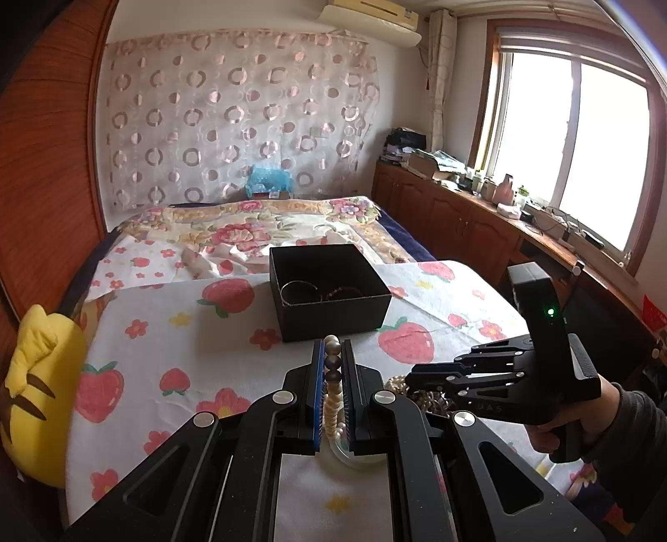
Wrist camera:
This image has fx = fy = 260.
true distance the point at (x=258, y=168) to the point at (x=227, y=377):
2.02 m
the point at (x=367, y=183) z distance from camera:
2.29 m
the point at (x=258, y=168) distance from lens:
1.89 m
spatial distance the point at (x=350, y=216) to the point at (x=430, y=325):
1.14 m
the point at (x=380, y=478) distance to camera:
0.17 m
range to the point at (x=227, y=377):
0.24 m
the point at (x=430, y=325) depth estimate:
0.35 m
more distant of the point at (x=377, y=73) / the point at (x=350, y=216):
The point at (x=377, y=73)
